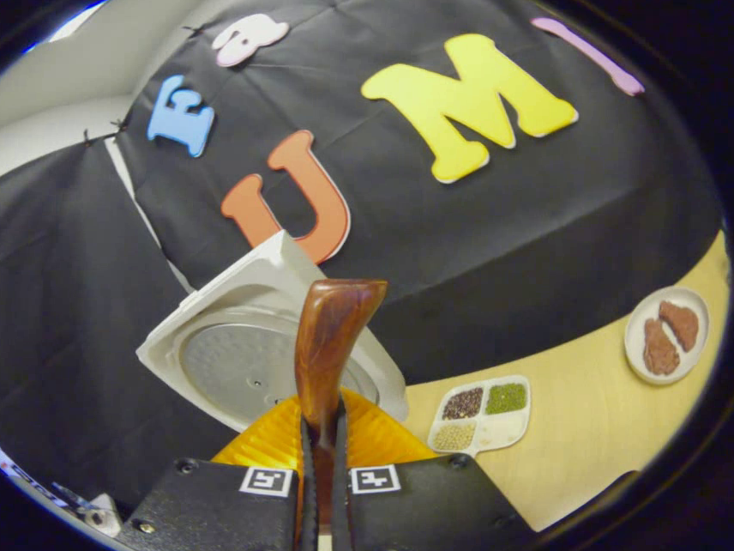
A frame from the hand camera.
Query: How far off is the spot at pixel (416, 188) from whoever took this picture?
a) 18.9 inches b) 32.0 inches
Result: a
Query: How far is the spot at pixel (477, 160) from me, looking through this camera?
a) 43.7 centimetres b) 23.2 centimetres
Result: a
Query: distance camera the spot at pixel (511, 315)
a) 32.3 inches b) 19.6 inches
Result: b
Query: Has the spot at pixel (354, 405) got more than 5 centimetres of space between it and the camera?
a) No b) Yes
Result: b
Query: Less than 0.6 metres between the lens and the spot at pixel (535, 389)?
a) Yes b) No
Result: a
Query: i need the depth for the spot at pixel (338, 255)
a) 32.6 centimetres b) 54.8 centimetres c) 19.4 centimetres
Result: b
